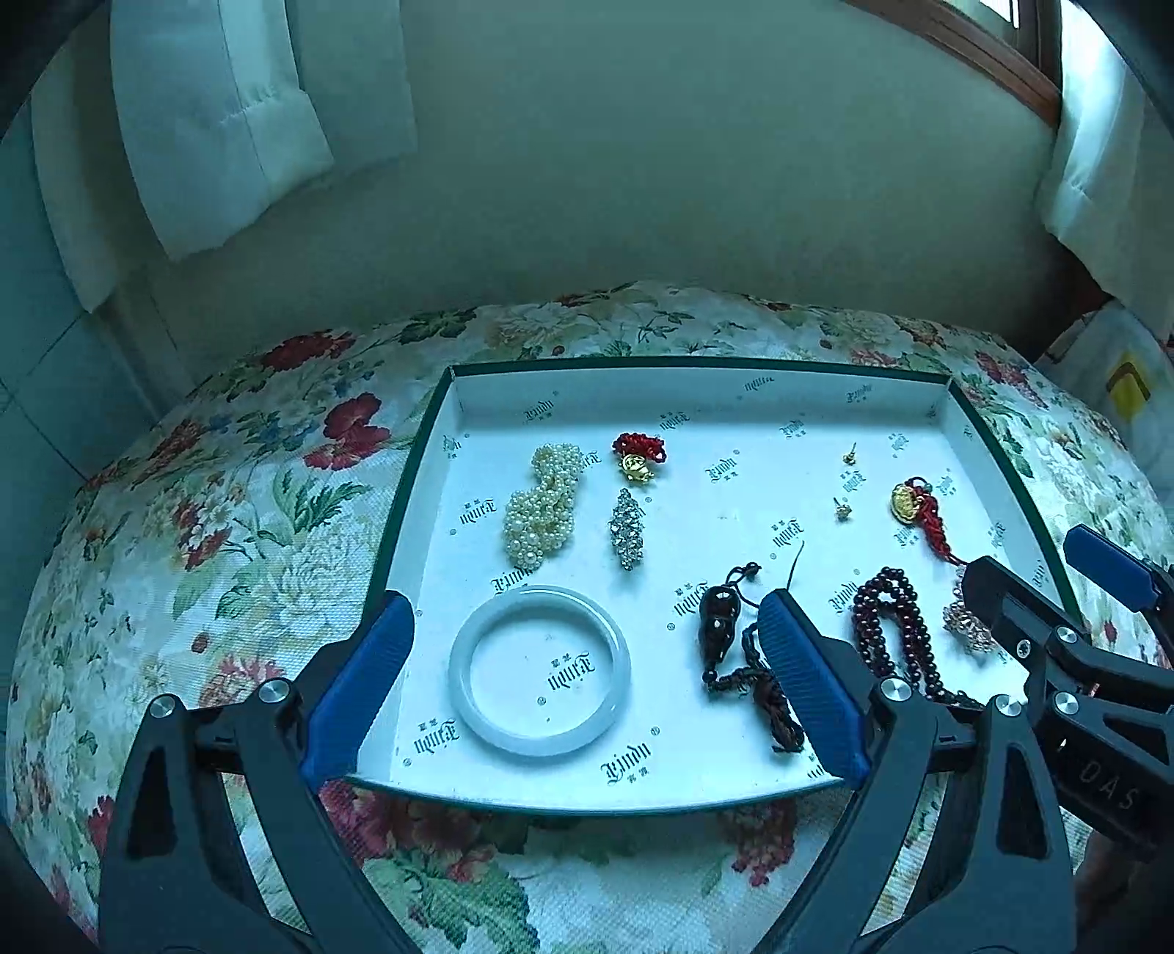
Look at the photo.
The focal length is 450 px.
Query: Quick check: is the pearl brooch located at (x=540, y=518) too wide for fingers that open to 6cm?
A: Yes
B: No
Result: B
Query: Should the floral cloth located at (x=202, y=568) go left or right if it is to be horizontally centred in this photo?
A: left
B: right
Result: B
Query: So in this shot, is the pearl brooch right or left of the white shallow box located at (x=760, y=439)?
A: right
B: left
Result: B
